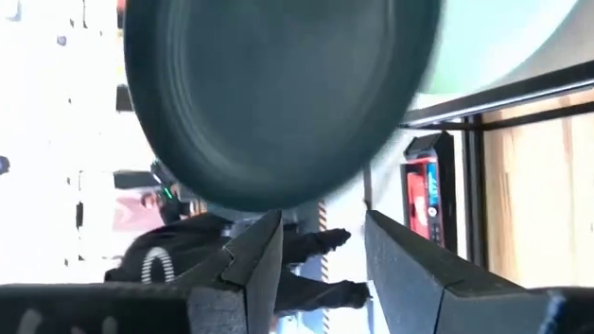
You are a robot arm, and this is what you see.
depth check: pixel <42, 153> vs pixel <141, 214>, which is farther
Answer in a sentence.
Seen from the camera, of pixel <42, 153> and pixel <141, 214> the further one is pixel <141, 214>.

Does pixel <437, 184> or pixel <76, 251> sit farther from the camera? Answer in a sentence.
Of the two, pixel <437, 184> and pixel <76, 251>, the farther is pixel <76, 251>.

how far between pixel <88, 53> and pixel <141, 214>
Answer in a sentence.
The actual distance between pixel <88, 53> and pixel <141, 214> is close to 1.84 meters.

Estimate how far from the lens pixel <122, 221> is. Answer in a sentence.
Measured from the camera, pixel <122, 221> is 3.60 meters away.

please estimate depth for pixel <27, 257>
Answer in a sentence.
The distance from the camera to pixel <27, 257> is 3.15 meters.

